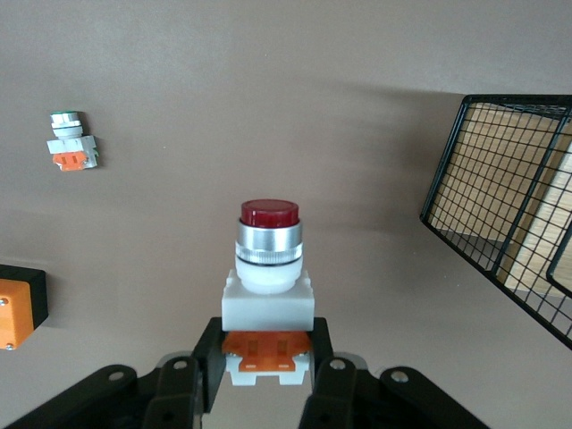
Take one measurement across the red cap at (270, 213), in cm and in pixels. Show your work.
Physical size ≈ 2.3 cm
Opposite edges: (241, 213), (298, 213)
Size in pixels = 298 - 241 = 57 px
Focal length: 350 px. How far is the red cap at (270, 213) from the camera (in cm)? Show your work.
Distance from the camera = focal length · physical size / size in pixels = 350 · 2.3 / 57 = 14.1 cm
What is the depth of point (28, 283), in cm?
42.5
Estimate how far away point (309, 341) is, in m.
0.14
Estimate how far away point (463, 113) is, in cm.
39.4
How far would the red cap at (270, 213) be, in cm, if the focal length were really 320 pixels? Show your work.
Distance from the camera = focal length · physical size / size in pixels = 320 · 2.3 / 57 = 12.9 cm
